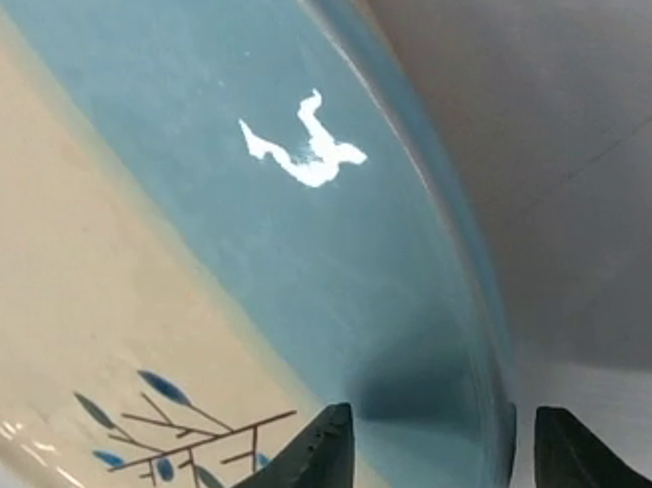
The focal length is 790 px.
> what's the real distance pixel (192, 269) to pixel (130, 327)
3.5 centimetres
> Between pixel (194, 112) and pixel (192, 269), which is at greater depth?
pixel (192, 269)
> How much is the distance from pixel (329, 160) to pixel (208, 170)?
2.9 centimetres
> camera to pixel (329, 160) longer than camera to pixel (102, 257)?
no
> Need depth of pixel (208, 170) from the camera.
15.7 centimetres
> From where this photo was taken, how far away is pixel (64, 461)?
25.5 centimetres
